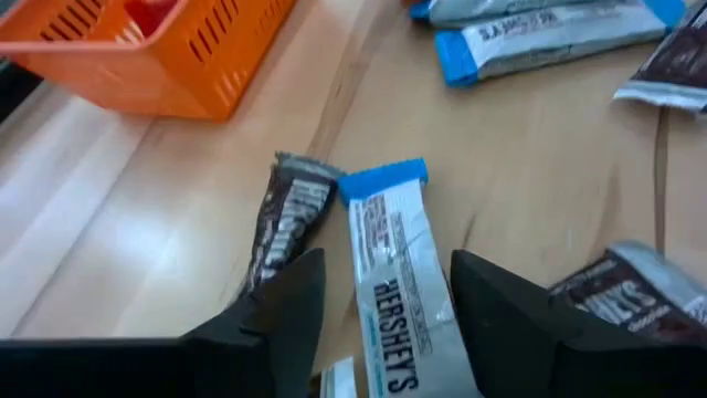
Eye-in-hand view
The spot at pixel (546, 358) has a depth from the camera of 2.4 in.
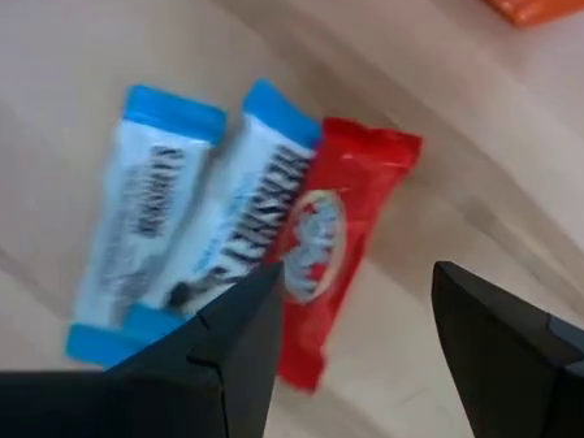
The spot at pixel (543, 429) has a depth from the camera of 2.4 in.
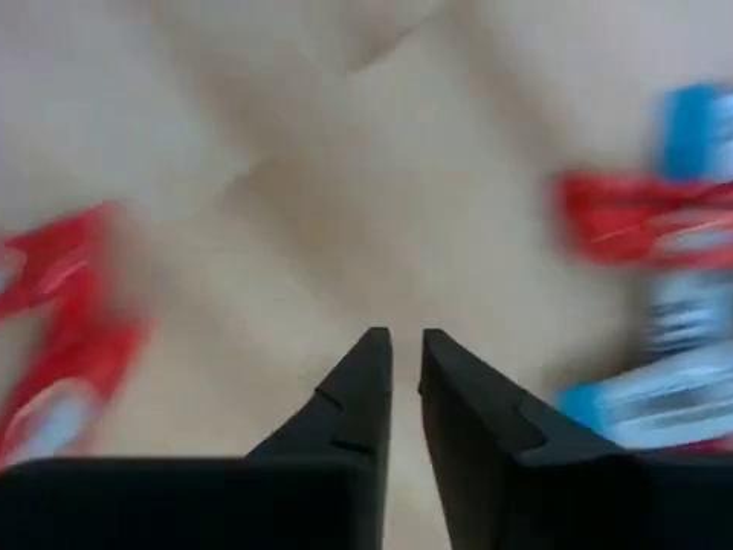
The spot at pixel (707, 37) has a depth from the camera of 6.2 in.
